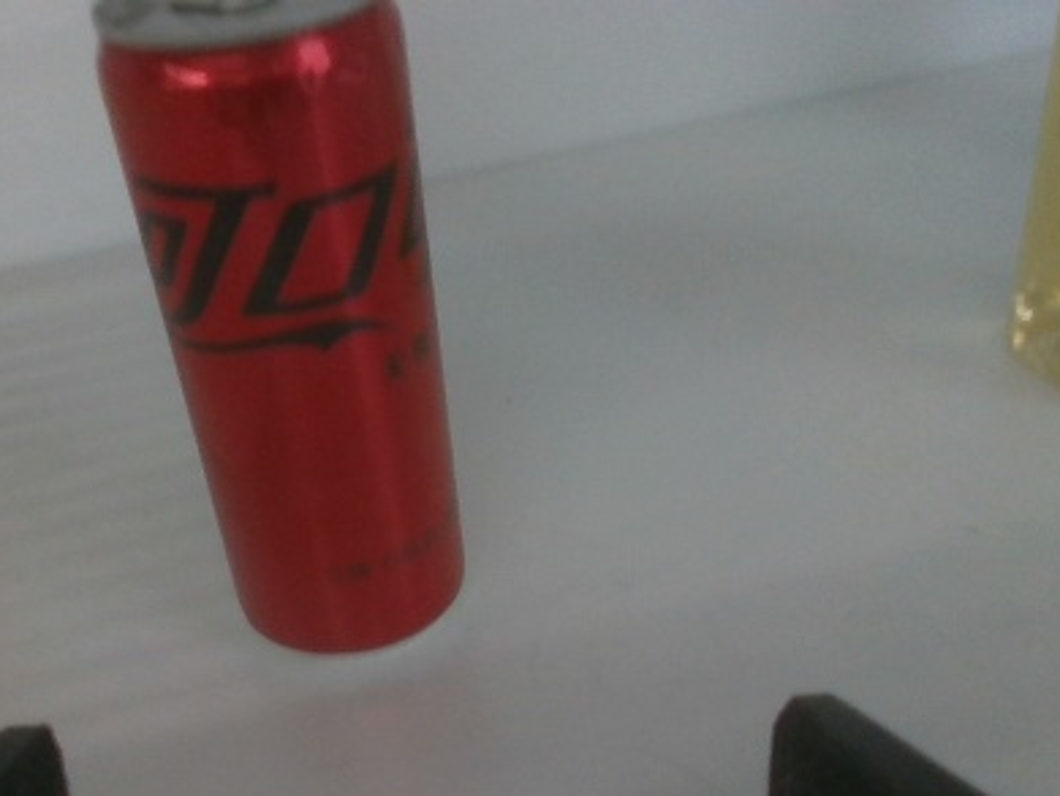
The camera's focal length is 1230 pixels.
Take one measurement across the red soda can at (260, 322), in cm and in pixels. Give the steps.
Real span: about 5.1 cm
Opposite edges: (168, 333), (433, 302)
Span in the image = sqrt((433 - 168)^2 + (333 - 302)^2) = 267 px
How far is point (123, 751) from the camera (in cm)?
27.1
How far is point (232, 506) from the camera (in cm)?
25.8
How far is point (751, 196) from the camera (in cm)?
47.4
